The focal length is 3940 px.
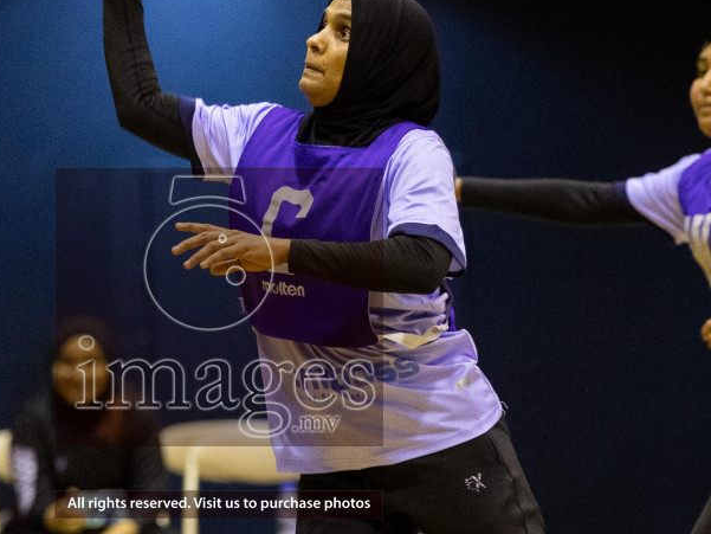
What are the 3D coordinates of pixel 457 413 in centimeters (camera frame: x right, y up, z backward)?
(16, -24, -638)

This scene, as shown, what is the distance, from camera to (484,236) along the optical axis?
19324mm

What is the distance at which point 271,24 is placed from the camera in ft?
58.9

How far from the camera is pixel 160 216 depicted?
9.03 m

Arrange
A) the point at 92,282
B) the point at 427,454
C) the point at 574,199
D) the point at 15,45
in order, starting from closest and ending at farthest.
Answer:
1. the point at 427,454
2. the point at 574,199
3. the point at 92,282
4. the point at 15,45

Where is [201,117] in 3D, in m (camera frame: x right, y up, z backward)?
(-0.25, 0.25, -6.53)

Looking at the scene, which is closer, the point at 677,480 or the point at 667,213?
the point at 667,213

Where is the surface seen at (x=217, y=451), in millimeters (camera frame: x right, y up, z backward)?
(-527, -704, -15025)

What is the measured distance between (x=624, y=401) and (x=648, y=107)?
4.84 feet

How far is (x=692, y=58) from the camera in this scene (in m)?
19.7

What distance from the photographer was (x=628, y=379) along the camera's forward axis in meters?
19.6

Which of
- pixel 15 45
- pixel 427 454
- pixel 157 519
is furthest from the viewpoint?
pixel 15 45

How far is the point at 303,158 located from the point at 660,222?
1944 mm

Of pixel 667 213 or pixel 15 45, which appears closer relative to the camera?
pixel 667 213

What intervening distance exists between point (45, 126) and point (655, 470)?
12.9 ft

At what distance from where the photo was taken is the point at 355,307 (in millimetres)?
6352

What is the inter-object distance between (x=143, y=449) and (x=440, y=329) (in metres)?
7.39

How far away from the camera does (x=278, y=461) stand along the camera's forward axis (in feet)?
21.8

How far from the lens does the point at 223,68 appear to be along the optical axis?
17.9 metres

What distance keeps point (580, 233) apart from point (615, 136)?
2.16 feet

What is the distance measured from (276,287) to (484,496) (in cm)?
47

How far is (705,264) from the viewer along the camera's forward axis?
27.0ft

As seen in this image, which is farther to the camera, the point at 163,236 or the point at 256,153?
the point at 163,236
